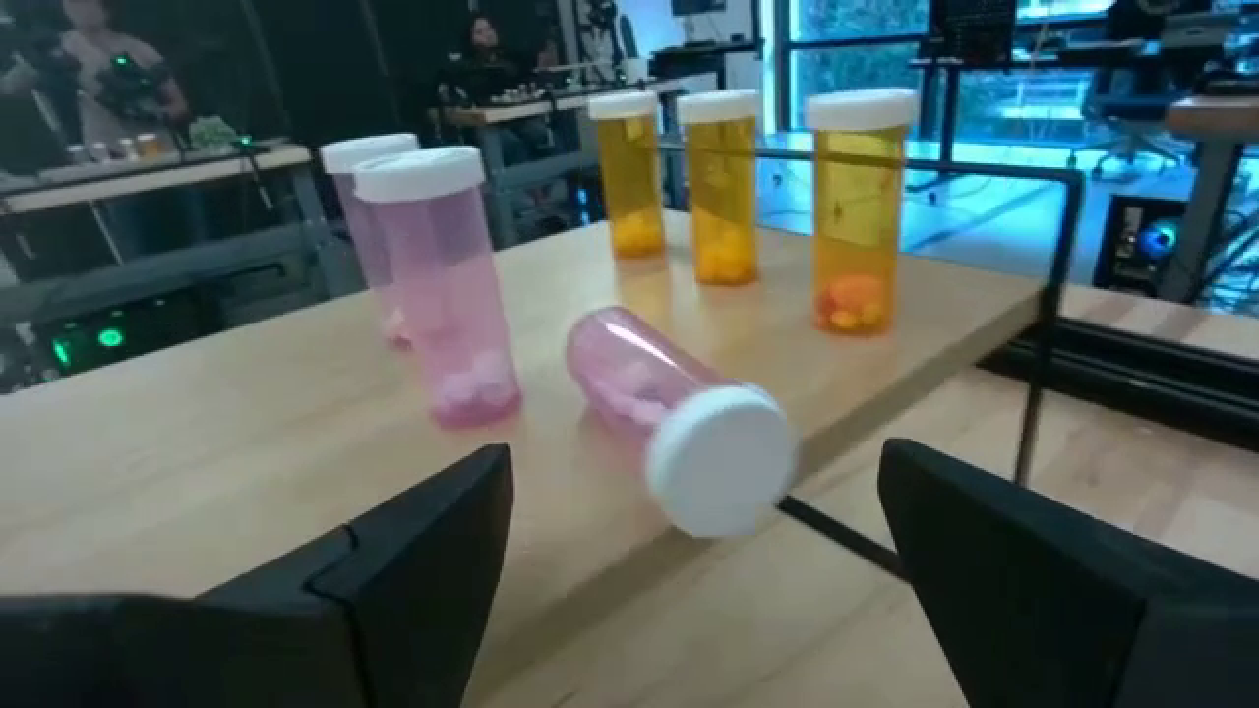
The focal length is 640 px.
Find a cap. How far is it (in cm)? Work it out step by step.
Location: (722, 449)
Opposite edges: (671, 518), (772, 402)
Size in pixels = √((772 - 671)² + (518 - 402)²) = 154 px
Actual size ≈ 2.6 cm
Distance = focal length × actual size / size in pixels = 640 × 2.6 / 154 = 10.8 cm
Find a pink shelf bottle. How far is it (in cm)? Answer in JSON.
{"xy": [347, 148], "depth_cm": 18.2}
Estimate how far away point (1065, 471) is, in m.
0.337
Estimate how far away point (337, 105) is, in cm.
341.0
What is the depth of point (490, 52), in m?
3.307
